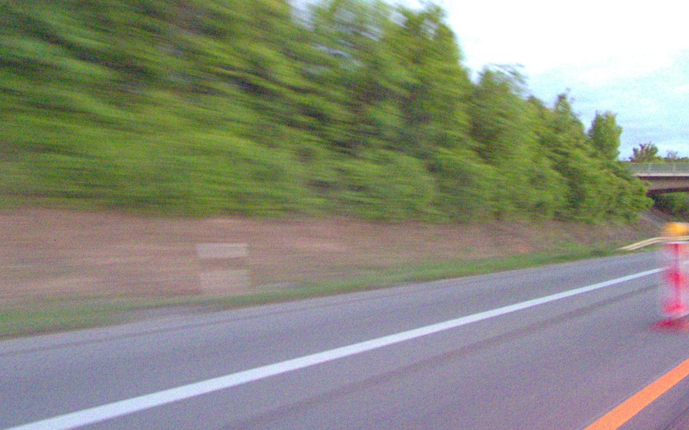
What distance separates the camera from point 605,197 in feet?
137

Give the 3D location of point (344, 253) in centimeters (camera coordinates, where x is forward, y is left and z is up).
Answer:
(1586, 3, -122)

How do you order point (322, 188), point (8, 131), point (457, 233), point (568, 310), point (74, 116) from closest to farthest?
point (568, 310)
point (8, 131)
point (74, 116)
point (322, 188)
point (457, 233)

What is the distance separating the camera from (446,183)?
2250 cm

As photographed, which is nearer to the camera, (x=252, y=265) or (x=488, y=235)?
(x=252, y=265)

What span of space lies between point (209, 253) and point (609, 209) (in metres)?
36.5

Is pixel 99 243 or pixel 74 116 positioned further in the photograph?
pixel 74 116

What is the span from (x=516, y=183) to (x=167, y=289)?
71.8 ft

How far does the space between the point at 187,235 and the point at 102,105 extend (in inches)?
154

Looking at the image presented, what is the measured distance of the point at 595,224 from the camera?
40.0m

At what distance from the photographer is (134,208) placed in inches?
488

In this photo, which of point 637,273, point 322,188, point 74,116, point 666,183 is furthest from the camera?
point 666,183

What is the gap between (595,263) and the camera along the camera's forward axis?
18657 millimetres

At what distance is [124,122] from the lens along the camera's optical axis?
14.2 meters

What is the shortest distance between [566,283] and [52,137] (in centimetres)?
1321

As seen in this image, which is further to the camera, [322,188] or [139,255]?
[322,188]

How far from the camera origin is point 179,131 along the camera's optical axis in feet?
45.1

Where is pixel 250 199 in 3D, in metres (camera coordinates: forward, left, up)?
(14.90, 2.95, 0.45)

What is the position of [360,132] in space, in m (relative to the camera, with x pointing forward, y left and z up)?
(21.71, -0.68, 3.58)

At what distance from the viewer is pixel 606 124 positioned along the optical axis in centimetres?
4824

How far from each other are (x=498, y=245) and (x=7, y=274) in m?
20.4

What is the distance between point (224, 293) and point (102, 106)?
6.36 m

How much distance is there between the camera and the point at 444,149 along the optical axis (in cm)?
2199
